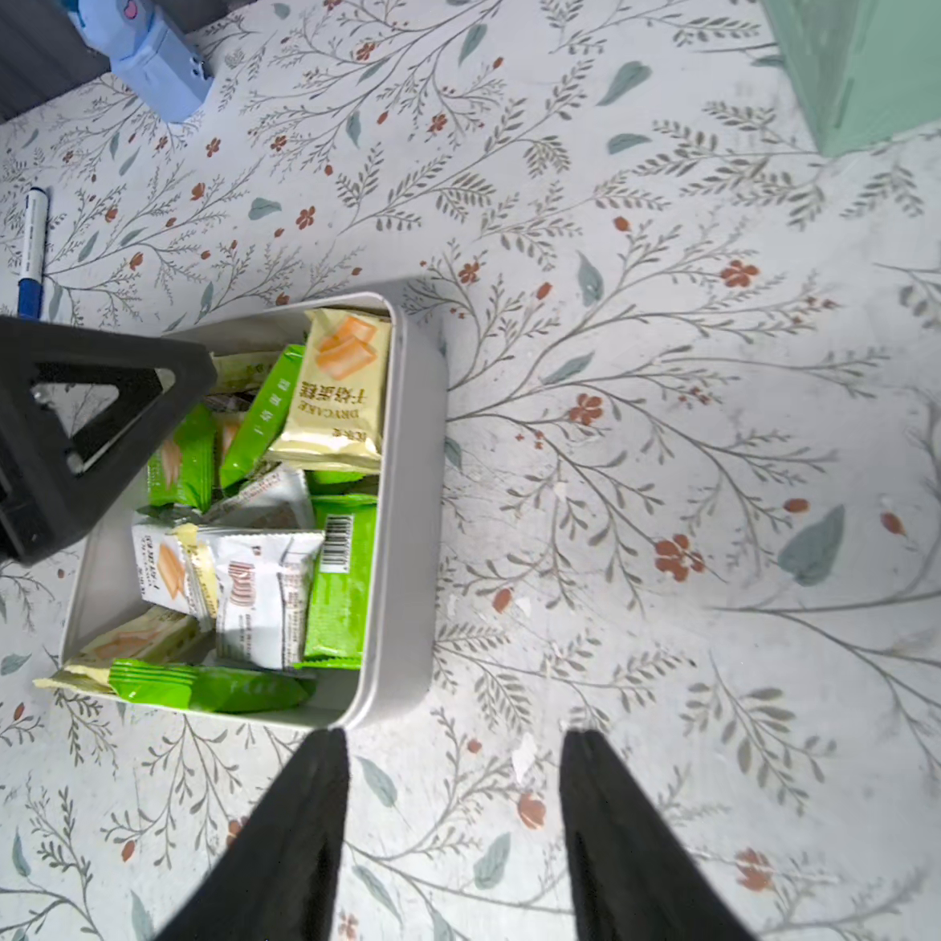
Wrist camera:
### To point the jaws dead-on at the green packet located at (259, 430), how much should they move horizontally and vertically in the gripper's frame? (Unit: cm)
left by 10.0cm, down by 2.3cm

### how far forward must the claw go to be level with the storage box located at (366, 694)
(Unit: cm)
approx. 8.6cm

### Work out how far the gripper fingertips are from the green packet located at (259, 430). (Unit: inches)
approx. 8.1in

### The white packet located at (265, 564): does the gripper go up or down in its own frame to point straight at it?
down

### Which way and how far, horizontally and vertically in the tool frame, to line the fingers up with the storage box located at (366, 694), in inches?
left by 1.5in, down by 3.4in

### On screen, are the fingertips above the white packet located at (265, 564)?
no

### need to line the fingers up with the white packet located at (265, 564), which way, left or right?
left

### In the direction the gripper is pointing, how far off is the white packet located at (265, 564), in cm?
approx. 12.9cm

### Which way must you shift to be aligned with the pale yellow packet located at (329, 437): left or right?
left

